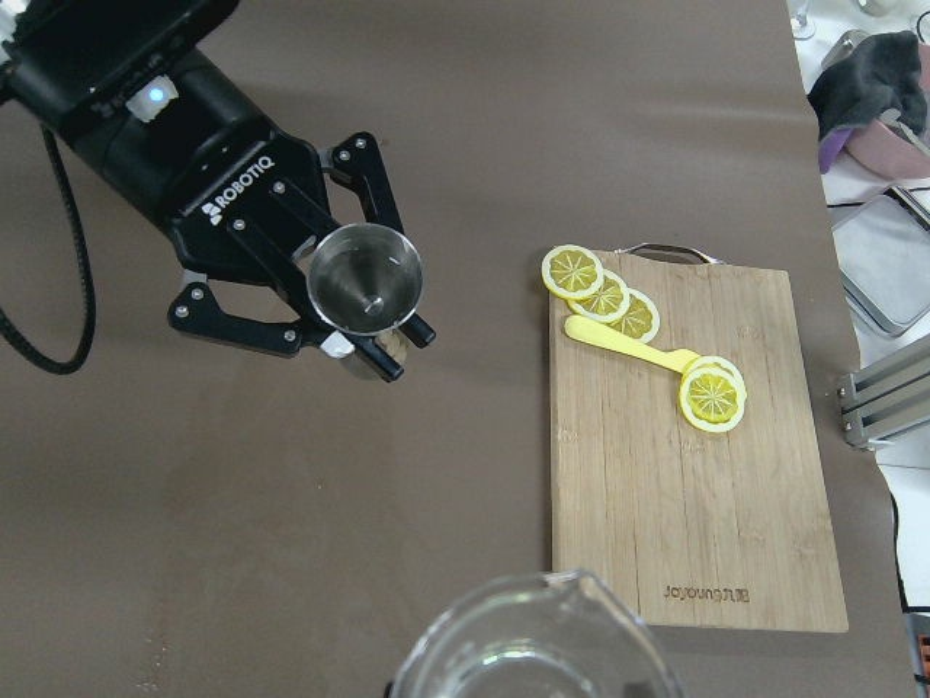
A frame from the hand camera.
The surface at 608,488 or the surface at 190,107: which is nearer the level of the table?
The surface at 608,488

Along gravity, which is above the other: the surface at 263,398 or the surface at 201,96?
The surface at 201,96

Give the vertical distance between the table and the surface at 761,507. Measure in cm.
1.6 cm

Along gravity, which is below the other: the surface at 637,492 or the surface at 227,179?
The surface at 637,492

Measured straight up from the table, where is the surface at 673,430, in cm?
1.6 cm

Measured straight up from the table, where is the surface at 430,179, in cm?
0.0 cm

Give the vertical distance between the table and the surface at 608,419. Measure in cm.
1.5 cm

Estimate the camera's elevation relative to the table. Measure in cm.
54.2 cm

